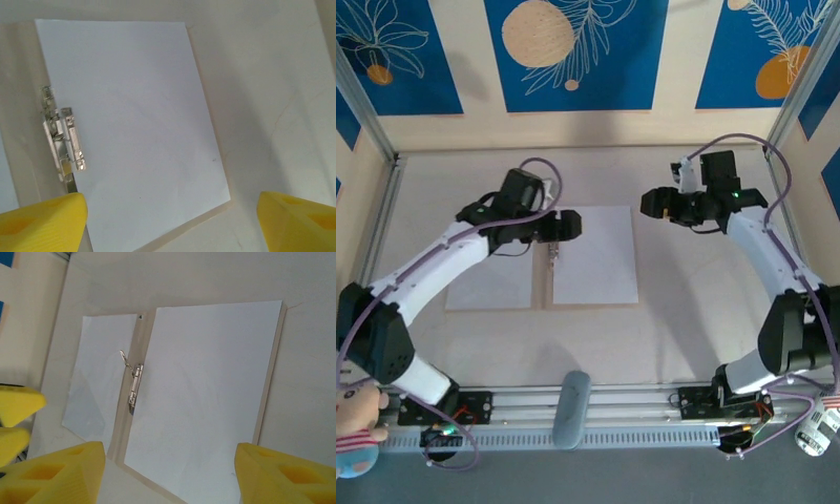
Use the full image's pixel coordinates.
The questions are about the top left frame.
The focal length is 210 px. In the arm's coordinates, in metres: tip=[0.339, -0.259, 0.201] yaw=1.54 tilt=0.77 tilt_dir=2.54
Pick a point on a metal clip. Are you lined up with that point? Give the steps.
Metal clip: at (64, 138)
Spot straight below the gripper: (103, 178)
Gap right in the picture ≈ -0.046 m
Gap up in the picture ≈ 0.046 m
Picture right, in the arm's axes = (cos(yaw), sin(yaw)) = (cos(1.54), sin(1.54)) = (0.031, 1.000)
Picture up, in the arm's axes = (-sin(yaw), cos(yaw)) = (-1.000, 0.031)
Move = gap right × picture right + gap up × picture up = -0.046 × (0.031, 1.000) + 0.046 × (-1.000, 0.031) = (-0.047, -0.045) m
Target = tip + move = (0.339, -0.259) + (-0.047, -0.045) = (0.292, -0.304) m
Length of the move = √((-0.047)² + (-0.045)²) = 0.065 m
Lined up (within 0.02 m)? 0.065 ≥ 0.02, so no
